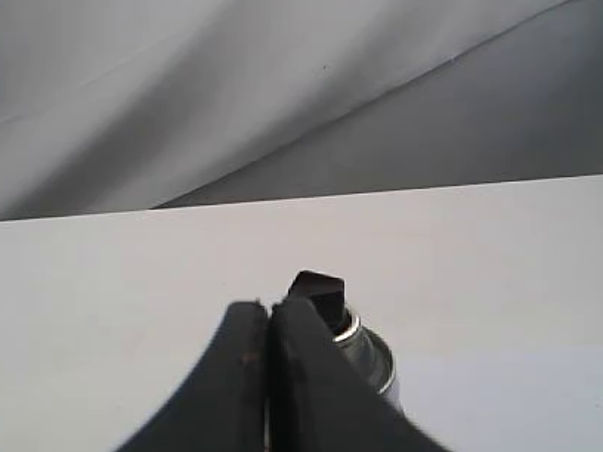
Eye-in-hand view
For the point at (445,14) versus the point at (31,312), the deeper object is the point at (445,14).
The real-world distance between the point at (339,440) and the point at (31,312) is approximately 50.6 cm.
The image puts the point at (339,440) at a depth of 7.6 cm.
The distance from the camera to the point at (124,160) is 86.0 cm.
From the viewpoint of this photo, the point at (257,282) is 56.4 cm away.
Between the point at (600,226) and the point at (500,2), the one lying at greater depth is the point at (500,2).
